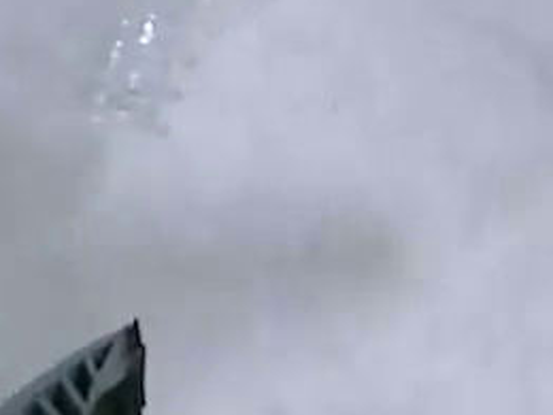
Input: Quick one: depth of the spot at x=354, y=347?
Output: 16.0 cm
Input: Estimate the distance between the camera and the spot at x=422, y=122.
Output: 16.5 cm
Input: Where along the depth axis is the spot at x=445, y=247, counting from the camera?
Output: 16.3 cm
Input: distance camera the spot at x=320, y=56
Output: 16.6 cm
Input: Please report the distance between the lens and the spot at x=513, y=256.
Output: 16.3 cm
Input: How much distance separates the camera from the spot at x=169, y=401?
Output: 15.7 cm
